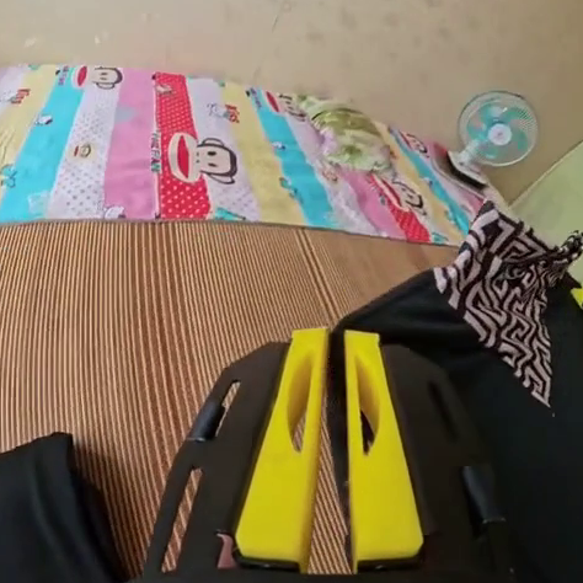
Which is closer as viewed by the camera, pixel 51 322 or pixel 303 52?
pixel 51 322

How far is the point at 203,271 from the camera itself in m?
0.689

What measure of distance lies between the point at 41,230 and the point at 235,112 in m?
0.817

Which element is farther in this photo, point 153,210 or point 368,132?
point 368,132

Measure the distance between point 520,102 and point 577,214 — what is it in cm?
117.0

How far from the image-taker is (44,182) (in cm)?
69.9

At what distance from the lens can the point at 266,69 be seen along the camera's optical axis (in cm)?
135.7

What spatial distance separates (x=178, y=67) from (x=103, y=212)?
3.076ft

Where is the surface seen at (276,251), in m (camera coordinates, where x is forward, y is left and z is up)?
(0.793, 0.036, 0.091)

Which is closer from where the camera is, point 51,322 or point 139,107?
point 51,322

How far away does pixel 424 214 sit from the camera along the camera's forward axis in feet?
3.908

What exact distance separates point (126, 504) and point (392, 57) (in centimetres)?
182.7

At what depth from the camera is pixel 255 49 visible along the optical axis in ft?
4.206

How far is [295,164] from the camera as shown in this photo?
1.083 m

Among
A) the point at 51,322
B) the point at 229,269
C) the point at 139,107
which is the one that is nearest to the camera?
the point at 51,322

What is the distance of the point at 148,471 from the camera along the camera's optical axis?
43.2 centimetres

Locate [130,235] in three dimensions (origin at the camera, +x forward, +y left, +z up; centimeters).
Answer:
(68.3, 33.1, 12.0)

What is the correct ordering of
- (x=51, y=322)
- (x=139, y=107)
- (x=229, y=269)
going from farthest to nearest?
(x=139, y=107) > (x=229, y=269) > (x=51, y=322)

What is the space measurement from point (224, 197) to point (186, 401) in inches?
20.68

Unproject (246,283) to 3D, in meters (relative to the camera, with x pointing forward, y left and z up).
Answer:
(0.706, 0.091, 0.017)

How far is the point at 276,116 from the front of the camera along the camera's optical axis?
1268mm

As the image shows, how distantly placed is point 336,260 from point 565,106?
81.31 inches

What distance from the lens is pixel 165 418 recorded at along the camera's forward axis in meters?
0.489
